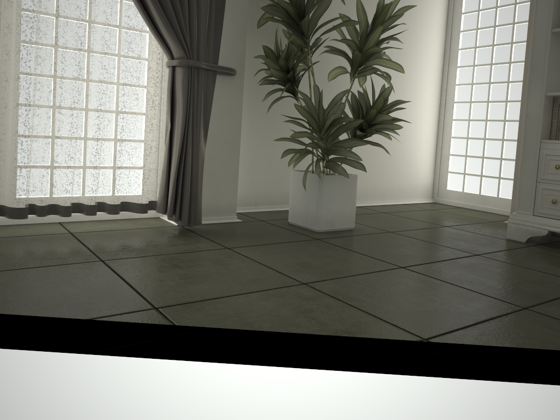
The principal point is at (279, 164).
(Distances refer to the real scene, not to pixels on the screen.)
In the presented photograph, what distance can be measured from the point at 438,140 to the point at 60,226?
3548mm

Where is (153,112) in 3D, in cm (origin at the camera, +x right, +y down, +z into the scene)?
(-70, -29, 268)

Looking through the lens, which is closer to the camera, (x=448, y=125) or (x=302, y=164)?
(x=302, y=164)

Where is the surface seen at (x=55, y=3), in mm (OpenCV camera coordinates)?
(-1104, -793, 2374)

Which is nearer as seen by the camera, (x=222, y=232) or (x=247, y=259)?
(x=247, y=259)

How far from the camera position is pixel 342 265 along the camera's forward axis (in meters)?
2.23

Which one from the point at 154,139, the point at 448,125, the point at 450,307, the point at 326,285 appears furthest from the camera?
the point at 448,125

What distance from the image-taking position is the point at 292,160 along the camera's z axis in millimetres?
3159

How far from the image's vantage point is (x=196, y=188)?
8.95 ft

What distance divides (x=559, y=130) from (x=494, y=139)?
1302 millimetres

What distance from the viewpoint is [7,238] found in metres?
2.34

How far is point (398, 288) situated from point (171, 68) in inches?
62.7

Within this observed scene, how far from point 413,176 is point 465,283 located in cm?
264

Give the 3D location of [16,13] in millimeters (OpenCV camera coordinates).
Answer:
(-1249, -712, 2285)

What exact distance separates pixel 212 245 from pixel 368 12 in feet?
8.61

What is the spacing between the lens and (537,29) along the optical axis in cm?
304

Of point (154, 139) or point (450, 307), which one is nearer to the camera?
point (450, 307)

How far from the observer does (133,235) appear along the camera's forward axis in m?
2.57

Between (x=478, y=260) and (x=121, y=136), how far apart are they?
78.4 inches

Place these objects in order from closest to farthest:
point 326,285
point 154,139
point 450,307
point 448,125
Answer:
point 450,307, point 326,285, point 154,139, point 448,125

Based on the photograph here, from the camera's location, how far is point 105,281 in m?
1.79

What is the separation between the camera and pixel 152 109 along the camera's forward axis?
8.76 feet

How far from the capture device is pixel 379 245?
2713 millimetres
